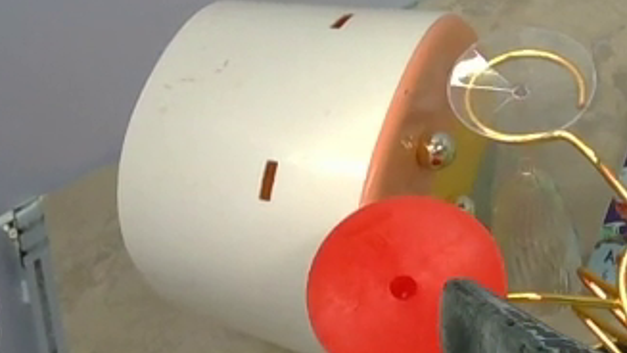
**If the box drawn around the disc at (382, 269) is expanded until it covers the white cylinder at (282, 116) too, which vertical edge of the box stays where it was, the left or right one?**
Right.

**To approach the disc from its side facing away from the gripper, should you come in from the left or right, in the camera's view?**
Right.

